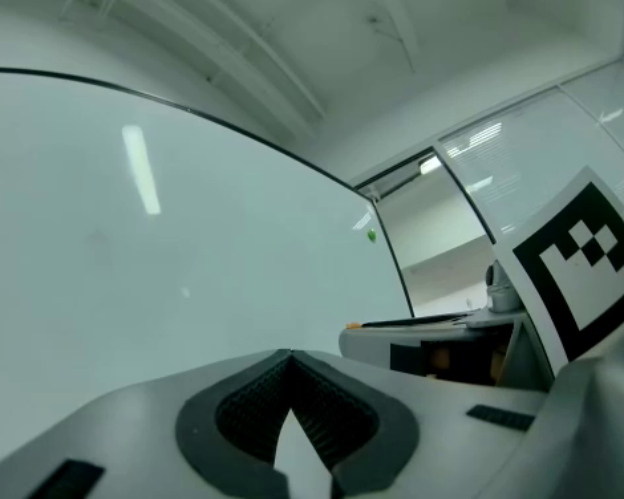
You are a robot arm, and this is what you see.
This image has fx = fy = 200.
foreground pick, the spot at pixel (x=397, y=365) vs the spot at pixel (x=363, y=81) - The spot at pixel (x=397, y=365)
straight-line distance the spot at pixel (x=363, y=81) to the spot at pixel (x=397, y=365) - 2613 mm
the spot at pixel (x=302, y=143) observed depth - 2091 mm
sensor-to-spot at pixel (x=317, y=234) distance - 359 mm
the spot at pixel (x=189, y=149) depth value - 246 mm
